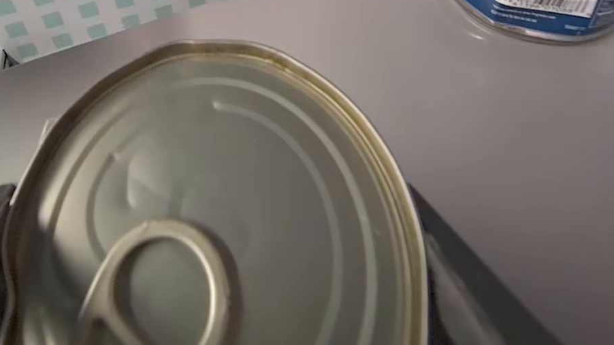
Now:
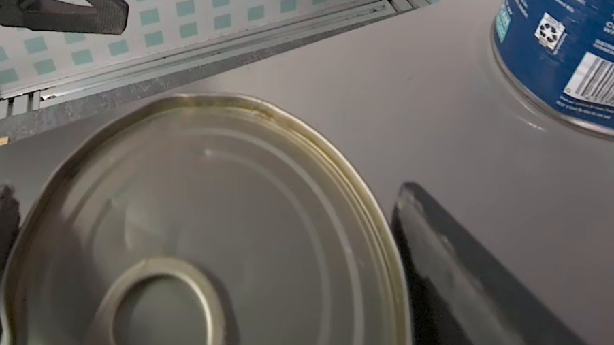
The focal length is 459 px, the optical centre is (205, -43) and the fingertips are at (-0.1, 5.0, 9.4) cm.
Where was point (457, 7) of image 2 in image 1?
out of view
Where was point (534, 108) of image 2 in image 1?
[477, 22]
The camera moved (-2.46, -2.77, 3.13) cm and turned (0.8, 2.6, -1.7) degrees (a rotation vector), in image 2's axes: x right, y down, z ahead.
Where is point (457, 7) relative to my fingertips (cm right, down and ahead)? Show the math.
In image 1: out of view, so can't triangulate
Depth ≈ 26.9 cm
Right of the camera ≈ 14.9 cm
Down from the camera ≈ 2.8 cm
From the fingertips = (right, down, depth) - fingertips = (14.9, 2.8, 26.9) - (-0.1, 5.0, 9.4) = (15.0, -2.2, 17.5) cm
Between the fingers? no
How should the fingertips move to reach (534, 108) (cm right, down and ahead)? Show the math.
In image 1: (477, 22)
Lens distortion: small
Without the rotation = (477, 22) rotated by (-0.8, -2.6, 1.7) degrees = (448, 34)
Parallax in x = 448 - 534 = -86 px
Pixels from centre = 448 - 205 = 243 px
Depth = (focal length * move right - pixels from centre * move ahead) / parallax = (459 * (-2.46) - 243 * 3.13) / (-86) = (-1129.14 - 760.59) / (-86) = -1889.73 / (-86) = 22.0 cm
Right of the camera ≈ 15.8 cm
Down from the camera ≈ 6.8 cm
From the fingertips = (right, down, depth) - fingertips = (15.8, 6.8, 22.0) - (-0.1, 5.0, 9.4) = (15.9, 1.8, 12.6) cm
Between the fingers? no
